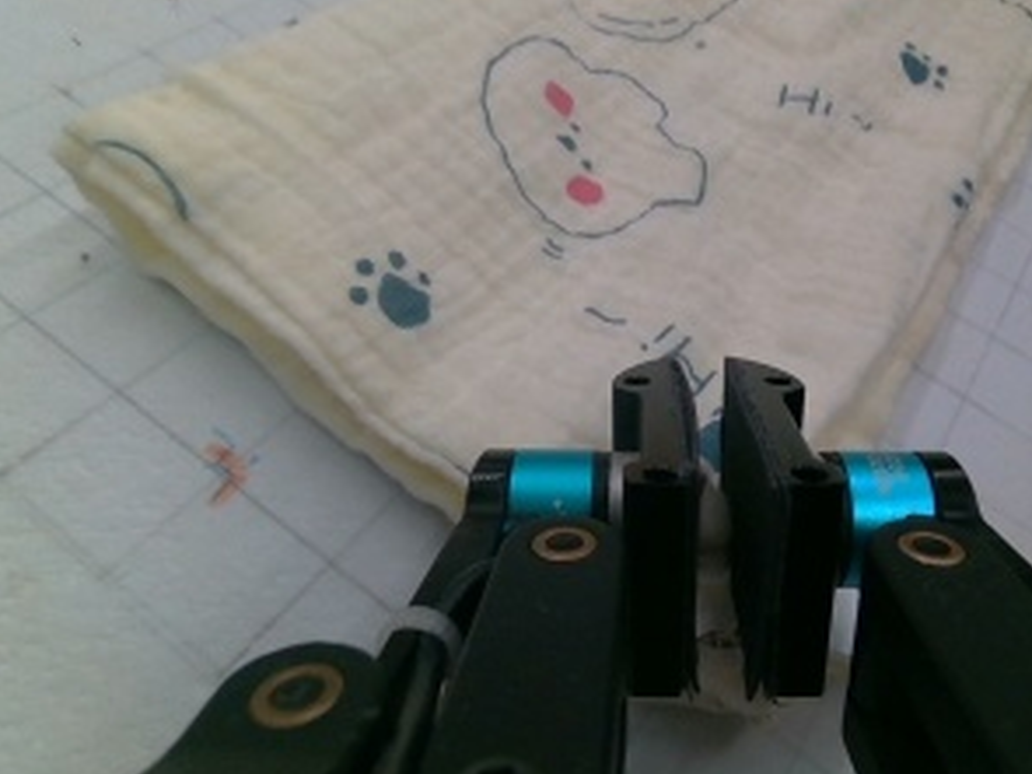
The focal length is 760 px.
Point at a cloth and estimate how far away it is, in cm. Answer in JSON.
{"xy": [536, 176], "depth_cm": 16.1}
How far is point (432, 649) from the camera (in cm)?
6.3
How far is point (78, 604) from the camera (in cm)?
10.6
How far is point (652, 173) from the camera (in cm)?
17.1
